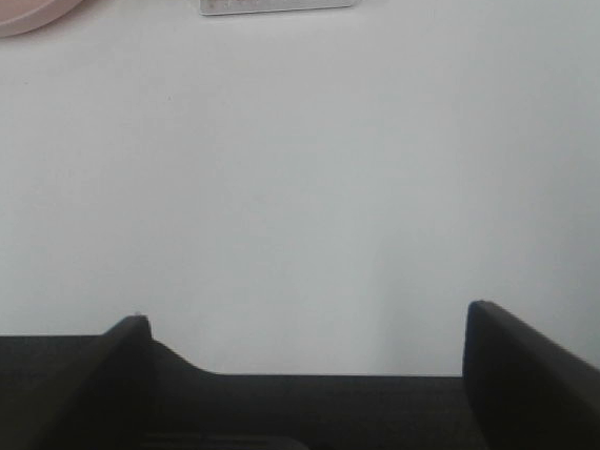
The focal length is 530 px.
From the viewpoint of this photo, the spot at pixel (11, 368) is 35.7 cm away.
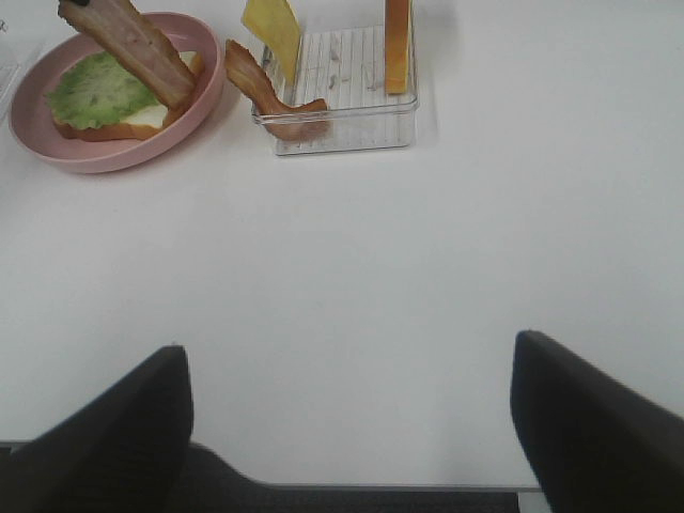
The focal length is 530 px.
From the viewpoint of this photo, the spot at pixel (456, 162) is 43.0 cm away.
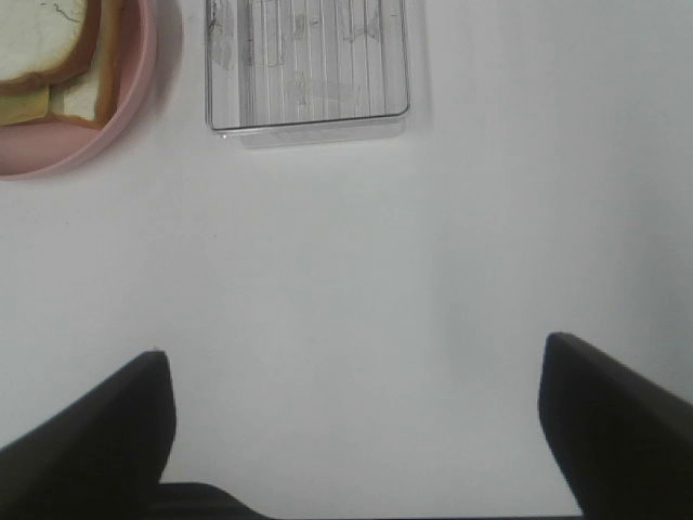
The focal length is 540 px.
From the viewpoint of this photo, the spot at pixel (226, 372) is 37.6 cm away.
